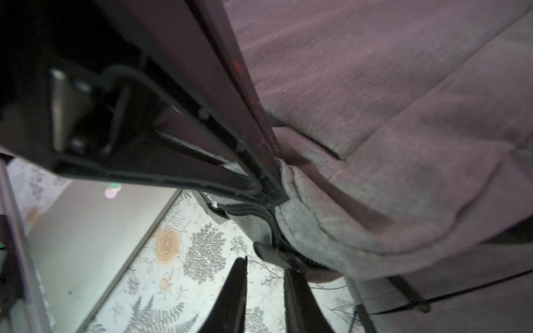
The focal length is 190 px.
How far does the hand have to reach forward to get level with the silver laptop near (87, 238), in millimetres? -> 140 millimetres or so.
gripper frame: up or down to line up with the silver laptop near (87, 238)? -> It's down.
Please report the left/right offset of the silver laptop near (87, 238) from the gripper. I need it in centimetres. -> Something like 26.6 centimetres to the left.
